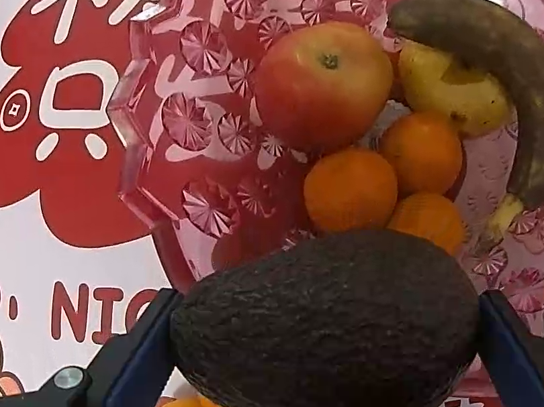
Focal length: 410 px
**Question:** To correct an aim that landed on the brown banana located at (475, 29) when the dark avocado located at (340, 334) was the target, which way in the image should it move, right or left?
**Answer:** left

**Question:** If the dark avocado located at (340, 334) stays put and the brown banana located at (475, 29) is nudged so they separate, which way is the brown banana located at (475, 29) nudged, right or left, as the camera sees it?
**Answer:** right

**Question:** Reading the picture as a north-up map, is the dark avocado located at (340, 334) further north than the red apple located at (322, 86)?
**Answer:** no

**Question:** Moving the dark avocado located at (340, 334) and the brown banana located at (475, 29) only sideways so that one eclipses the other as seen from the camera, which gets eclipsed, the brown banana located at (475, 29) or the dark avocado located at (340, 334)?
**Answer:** the brown banana

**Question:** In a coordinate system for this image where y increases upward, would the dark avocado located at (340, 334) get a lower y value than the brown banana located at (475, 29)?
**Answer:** yes

